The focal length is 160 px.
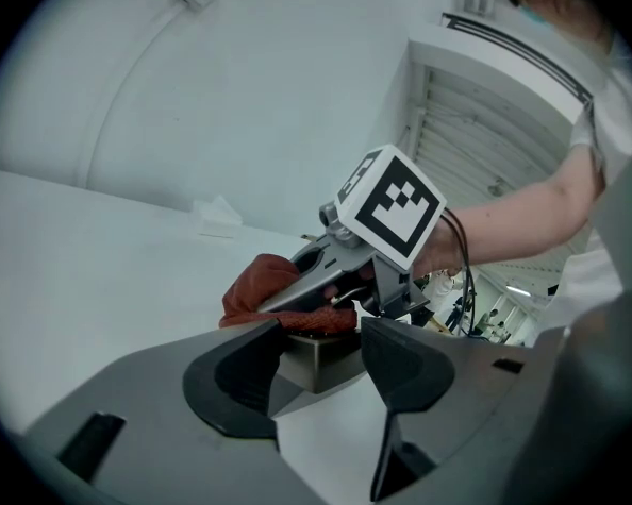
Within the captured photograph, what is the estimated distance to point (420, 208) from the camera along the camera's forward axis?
0.094 m

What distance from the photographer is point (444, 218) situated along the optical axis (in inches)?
4.64

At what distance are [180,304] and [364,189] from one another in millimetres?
232

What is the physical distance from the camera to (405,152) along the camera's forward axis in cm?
202.4

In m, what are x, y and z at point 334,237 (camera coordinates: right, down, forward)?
(0.017, -0.014, 0.148)

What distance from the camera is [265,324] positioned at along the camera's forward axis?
0.078 m

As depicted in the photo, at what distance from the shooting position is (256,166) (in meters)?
0.521

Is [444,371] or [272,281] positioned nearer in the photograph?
[444,371]

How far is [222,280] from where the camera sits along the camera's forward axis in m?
0.244

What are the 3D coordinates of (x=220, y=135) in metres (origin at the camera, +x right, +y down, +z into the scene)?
(-0.279, -0.337, 0.359)

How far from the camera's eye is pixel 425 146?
186.8cm

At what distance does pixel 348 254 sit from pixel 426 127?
2599 millimetres

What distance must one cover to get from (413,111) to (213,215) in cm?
216.7

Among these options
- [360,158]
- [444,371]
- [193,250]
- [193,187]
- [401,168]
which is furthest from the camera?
[360,158]

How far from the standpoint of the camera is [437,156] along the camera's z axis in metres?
1.875

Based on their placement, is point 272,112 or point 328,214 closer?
point 328,214

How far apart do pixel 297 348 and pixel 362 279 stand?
0.074 meters

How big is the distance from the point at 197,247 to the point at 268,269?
22.1cm

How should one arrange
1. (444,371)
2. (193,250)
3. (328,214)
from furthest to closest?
(193,250) → (328,214) → (444,371)

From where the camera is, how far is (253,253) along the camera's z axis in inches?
15.10

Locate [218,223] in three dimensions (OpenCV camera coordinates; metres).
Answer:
(-0.221, -0.063, 0.328)

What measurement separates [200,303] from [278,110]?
0.612m

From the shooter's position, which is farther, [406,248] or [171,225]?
[171,225]
